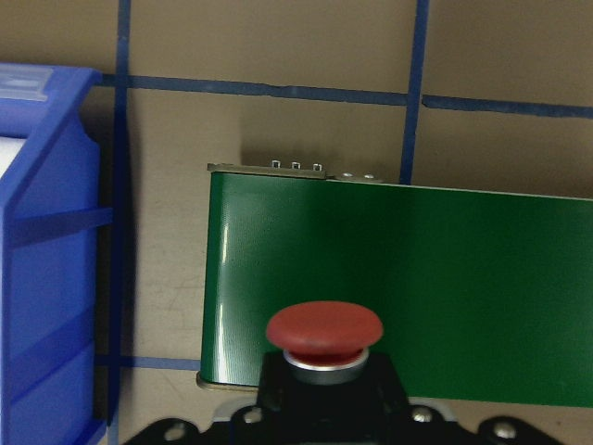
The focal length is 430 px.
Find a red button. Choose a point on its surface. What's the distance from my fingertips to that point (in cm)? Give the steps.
Where the fingertips would meet: at (332, 378), depth ≈ 16.0 cm
Red button: at (328, 333), depth ≈ 13.6 cm
Forward = object depth − fingertip depth = 13.6 − 16.0 = -2.4 cm
Right of the fingertips ≈ -0.3 cm
Down from the fingertips ≈ -2.3 cm
Straight-line distance = √(forward² + right² + down²) = √((-2.4)² + (-0.3)² + (-2.3)²) = 3.3 cm
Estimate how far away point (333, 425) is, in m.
0.13
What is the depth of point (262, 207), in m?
0.29
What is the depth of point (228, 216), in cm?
29.4
